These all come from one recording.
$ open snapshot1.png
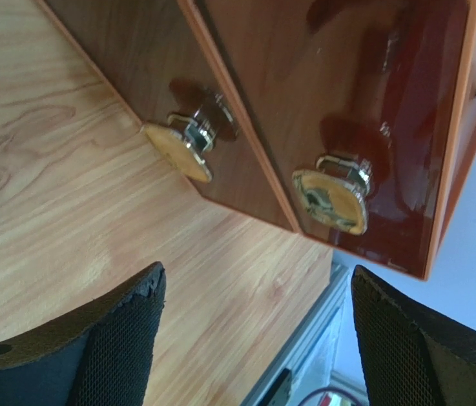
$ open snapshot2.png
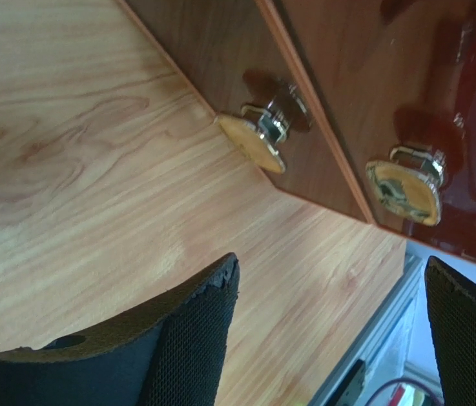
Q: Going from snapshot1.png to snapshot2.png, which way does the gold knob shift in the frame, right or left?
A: right
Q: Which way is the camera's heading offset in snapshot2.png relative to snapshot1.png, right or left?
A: left
